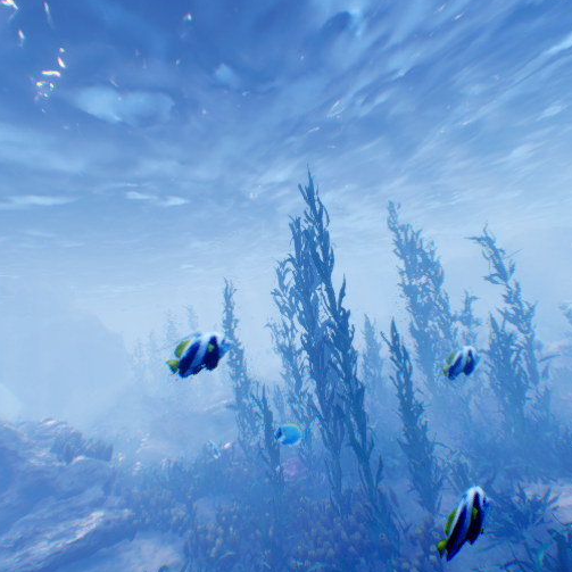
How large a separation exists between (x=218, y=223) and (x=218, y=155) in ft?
30.8

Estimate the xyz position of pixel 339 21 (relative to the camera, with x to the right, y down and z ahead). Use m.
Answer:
(1.37, -6.69, 9.11)

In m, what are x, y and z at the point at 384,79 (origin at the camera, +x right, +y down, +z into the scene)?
(3.26, -6.77, 11.73)

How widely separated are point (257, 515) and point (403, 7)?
546 inches

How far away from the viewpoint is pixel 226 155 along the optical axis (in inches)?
596

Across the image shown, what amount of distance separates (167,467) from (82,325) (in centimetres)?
2139

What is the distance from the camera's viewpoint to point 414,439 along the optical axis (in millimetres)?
8808

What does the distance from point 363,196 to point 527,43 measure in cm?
1298

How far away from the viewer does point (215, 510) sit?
1117 centimetres

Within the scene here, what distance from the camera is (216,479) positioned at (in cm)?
1201

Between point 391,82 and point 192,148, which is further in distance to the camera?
point 192,148

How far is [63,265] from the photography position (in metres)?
27.9

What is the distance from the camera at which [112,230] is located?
865 inches

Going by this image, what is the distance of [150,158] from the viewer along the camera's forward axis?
14.4 meters

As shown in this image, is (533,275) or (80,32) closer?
(80,32)

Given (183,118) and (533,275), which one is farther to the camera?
(533,275)

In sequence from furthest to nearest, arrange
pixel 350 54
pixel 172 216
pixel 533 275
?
pixel 533 275 → pixel 172 216 → pixel 350 54

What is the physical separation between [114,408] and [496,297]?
142 ft

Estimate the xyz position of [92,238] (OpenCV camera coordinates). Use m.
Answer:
(-11.68, -2.91, 22.82)

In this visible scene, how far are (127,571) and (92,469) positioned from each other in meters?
3.77

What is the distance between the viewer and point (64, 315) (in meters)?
32.5

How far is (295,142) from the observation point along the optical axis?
15.0 m

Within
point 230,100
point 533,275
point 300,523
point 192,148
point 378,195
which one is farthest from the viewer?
point 533,275
